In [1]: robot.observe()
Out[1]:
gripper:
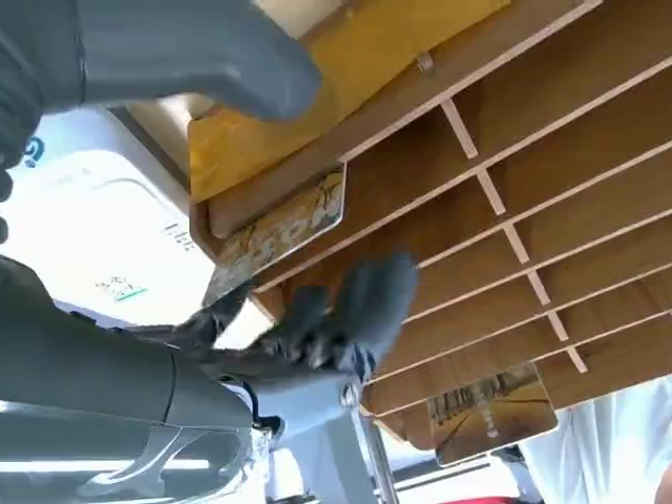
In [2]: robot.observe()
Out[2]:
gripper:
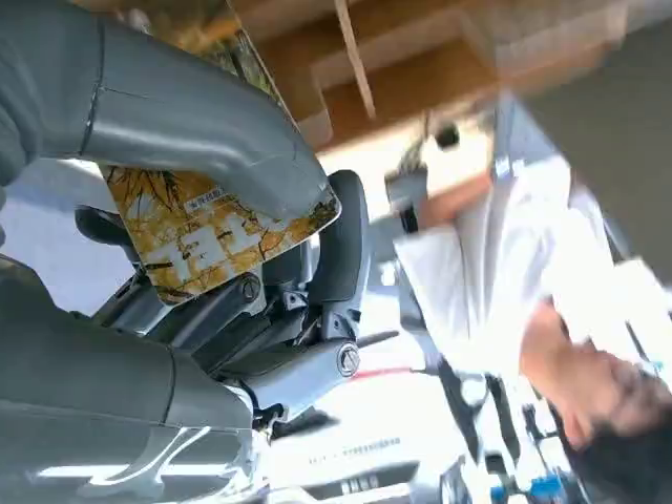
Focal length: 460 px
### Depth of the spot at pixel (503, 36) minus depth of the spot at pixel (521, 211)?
-59.7 centimeters

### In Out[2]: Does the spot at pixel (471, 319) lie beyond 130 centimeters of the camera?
no

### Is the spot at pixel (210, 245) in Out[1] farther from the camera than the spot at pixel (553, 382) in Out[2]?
no

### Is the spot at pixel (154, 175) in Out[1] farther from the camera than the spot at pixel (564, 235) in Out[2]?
no

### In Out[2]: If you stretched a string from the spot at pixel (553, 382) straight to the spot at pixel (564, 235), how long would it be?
25.3 centimeters

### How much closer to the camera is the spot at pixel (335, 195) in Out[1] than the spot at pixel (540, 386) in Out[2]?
57.5 centimeters

